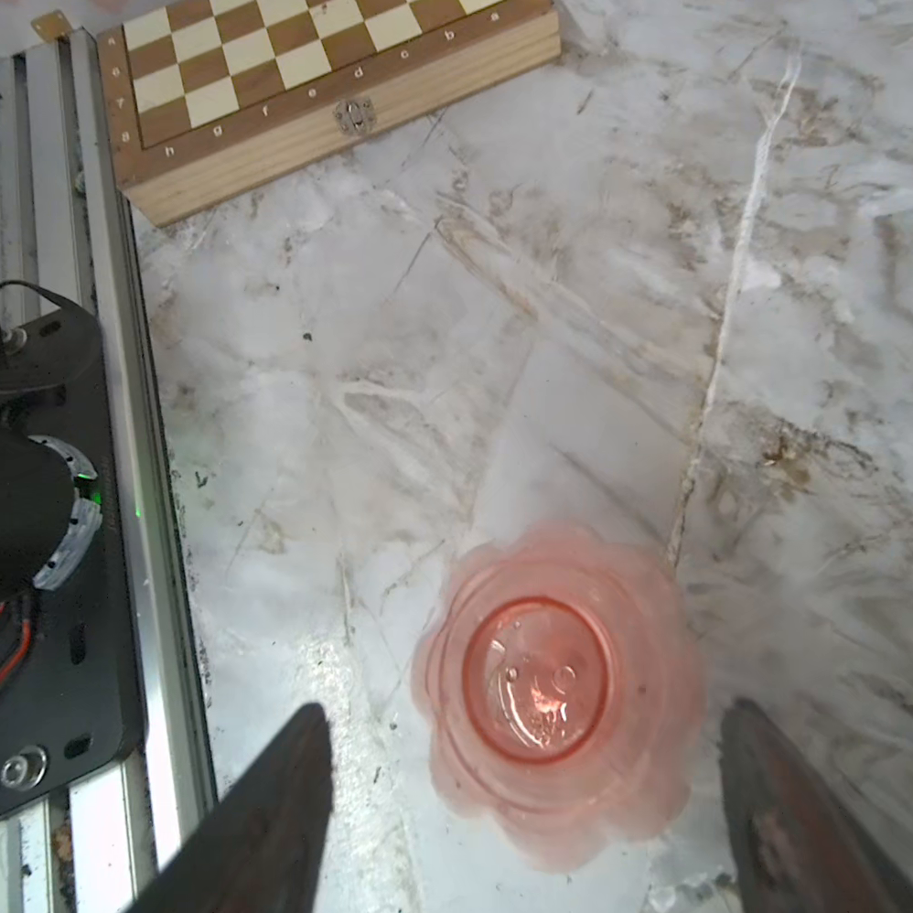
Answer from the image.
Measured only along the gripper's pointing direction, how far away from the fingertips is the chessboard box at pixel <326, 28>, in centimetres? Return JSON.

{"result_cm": 31.6}

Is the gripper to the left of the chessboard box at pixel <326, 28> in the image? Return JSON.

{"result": false}

